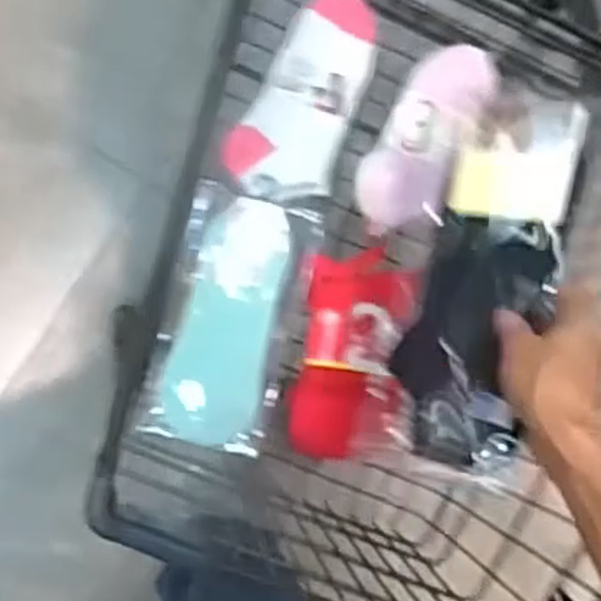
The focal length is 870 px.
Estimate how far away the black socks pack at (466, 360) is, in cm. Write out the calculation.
Edge pixels: (503, 218), (438, 465)
Physical size ≈ 17.5 cm
Size in the image = √((503 - 438)² + (465 - 218)²) = 255 px
Depth = focal length × physical size / size in the image = 870 × 17.5 / 255 = 59.7 cm
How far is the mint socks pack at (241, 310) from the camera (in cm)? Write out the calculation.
Edge pixels: (269, 201), (195, 446)
Physical size ≈ 22.3 cm
Size in the image = √((269 - 195)² + (446 - 201)²) = 256 px
Depth = focal length × physical size / size in the image = 870 × 22.3 / 256 = 75.8 cm
